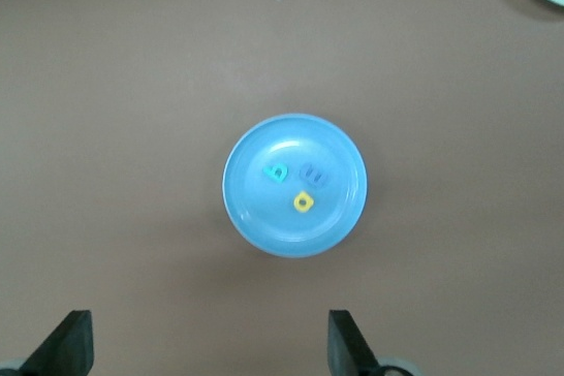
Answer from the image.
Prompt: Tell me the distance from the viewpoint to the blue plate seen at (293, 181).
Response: 567 mm.

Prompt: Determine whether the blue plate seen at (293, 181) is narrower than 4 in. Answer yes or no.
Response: No.

